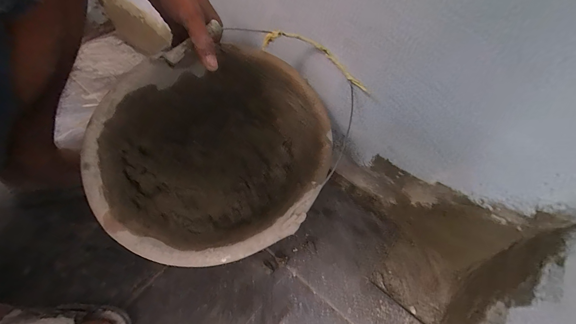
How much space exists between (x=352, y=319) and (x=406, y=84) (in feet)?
1.143

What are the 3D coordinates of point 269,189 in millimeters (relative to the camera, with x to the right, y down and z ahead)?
(-28, 43, 400)

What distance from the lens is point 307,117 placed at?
384mm

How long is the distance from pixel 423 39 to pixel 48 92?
0.456m

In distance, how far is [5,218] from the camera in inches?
17.73

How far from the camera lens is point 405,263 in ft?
1.528

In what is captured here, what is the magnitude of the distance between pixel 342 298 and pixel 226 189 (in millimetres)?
254

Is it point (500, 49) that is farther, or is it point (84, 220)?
point (84, 220)

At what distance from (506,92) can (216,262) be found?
0.343 meters

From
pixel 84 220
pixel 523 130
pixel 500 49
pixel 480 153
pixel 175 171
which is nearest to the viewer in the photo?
pixel 500 49

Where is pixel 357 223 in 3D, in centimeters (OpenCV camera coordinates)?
(13.3, 11.8, 49.1)

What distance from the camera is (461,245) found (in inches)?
16.96

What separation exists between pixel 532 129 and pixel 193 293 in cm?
48.5

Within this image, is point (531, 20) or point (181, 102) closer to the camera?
point (531, 20)

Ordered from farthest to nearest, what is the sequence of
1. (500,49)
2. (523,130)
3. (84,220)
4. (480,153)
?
(84,220)
(480,153)
(523,130)
(500,49)

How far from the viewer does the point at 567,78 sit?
21.8cm

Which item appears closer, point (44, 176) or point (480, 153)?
point (480, 153)

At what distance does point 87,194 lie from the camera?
0.265 metres

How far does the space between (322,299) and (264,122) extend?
304 millimetres

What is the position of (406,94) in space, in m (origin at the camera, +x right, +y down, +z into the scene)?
(0.147, -0.084, 0.320)

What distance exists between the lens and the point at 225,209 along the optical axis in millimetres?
378

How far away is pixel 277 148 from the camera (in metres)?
0.435

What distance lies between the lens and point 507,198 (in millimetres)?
329
